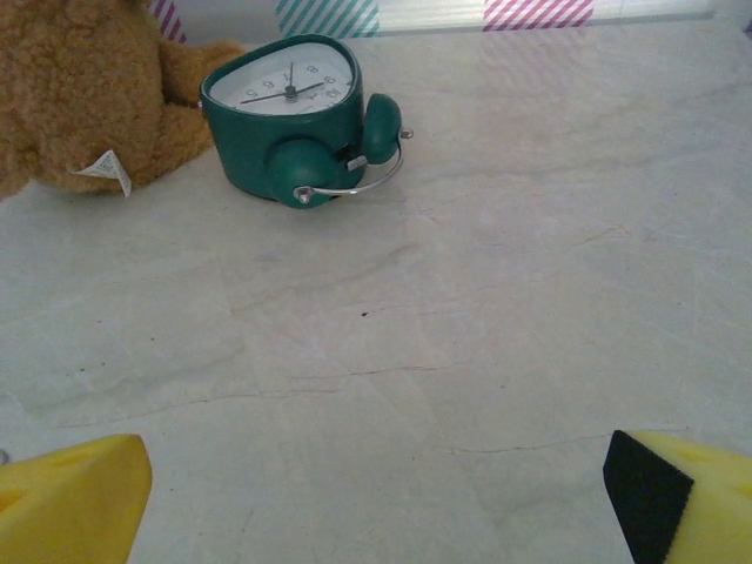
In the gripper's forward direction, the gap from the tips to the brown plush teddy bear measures 17.4 cm.
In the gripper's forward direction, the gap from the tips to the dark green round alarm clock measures 15.8 cm.
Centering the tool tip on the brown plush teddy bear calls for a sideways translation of 13.8 cm left.
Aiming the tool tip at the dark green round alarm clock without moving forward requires 3.7 cm left and 3.9 cm up.
